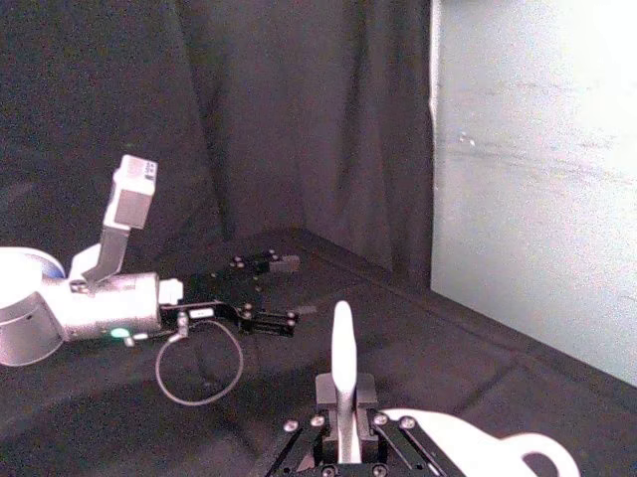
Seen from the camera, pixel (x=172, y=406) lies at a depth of 406 mm.
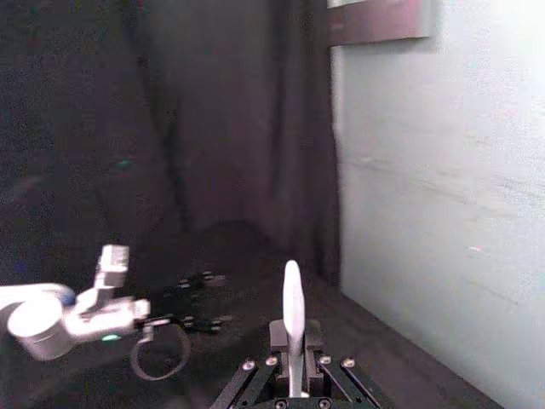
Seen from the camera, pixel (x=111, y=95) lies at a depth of 768 mm.
